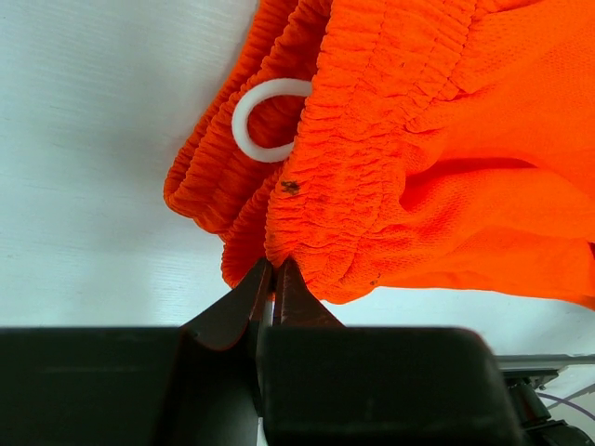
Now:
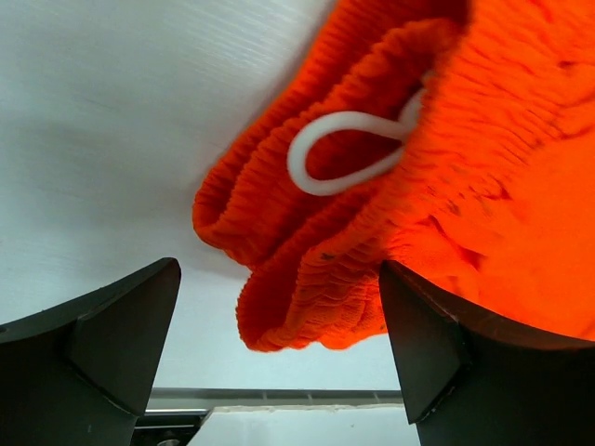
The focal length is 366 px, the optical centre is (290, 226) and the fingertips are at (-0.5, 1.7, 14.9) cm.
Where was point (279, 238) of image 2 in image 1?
[240, 205]
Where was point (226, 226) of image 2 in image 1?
[186, 192]
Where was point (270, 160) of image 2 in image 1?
[222, 132]
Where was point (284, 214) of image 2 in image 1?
[242, 184]
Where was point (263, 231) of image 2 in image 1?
[224, 200]
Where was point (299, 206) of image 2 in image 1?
[255, 176]
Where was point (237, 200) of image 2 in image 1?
[194, 168]
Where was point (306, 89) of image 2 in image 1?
[246, 70]
